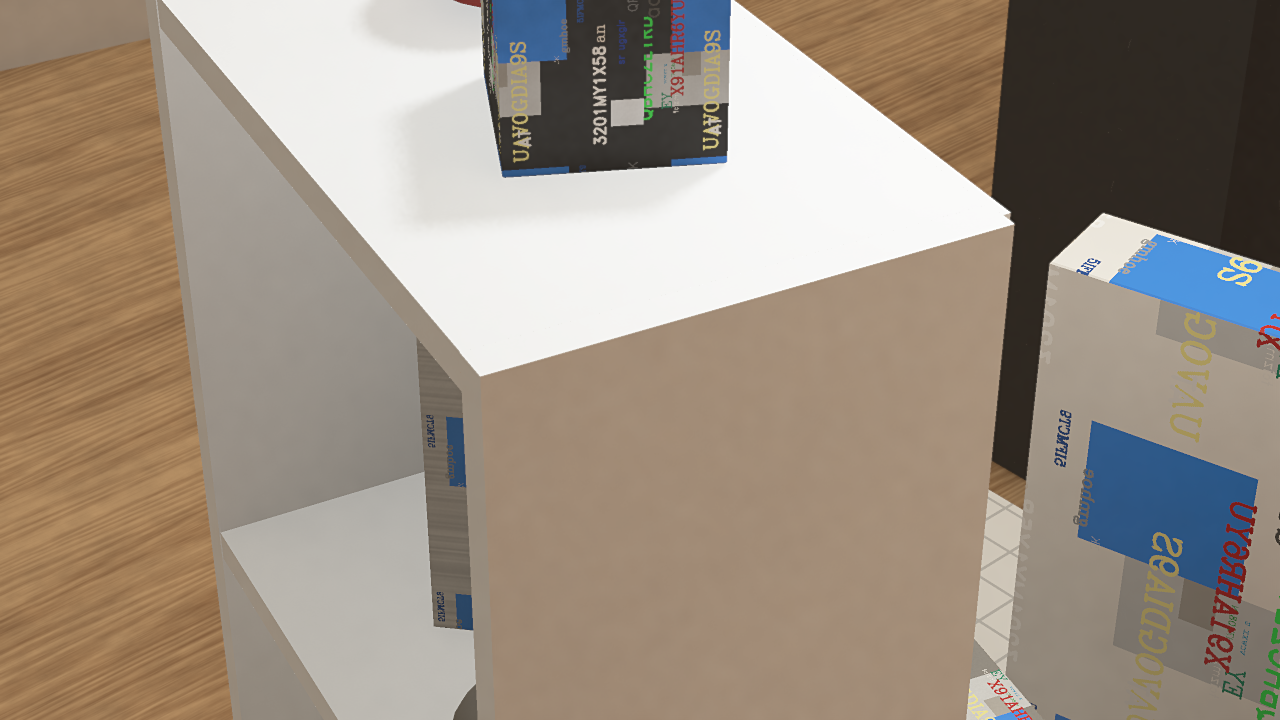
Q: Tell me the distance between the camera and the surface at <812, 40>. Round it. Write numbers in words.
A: three hundred eighty-six centimetres
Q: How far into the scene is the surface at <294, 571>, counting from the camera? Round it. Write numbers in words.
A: one hundred two centimetres
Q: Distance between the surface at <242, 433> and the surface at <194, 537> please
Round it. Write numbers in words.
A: one hundred eighty-one centimetres
